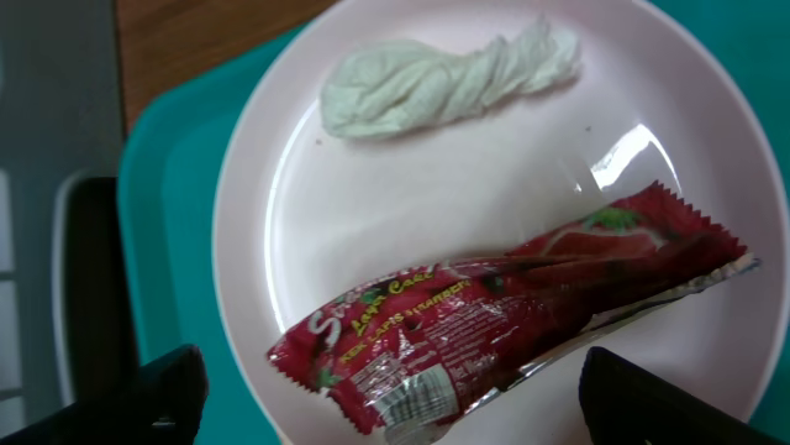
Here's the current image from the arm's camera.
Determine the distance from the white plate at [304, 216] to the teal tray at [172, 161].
~10.0 centimeters
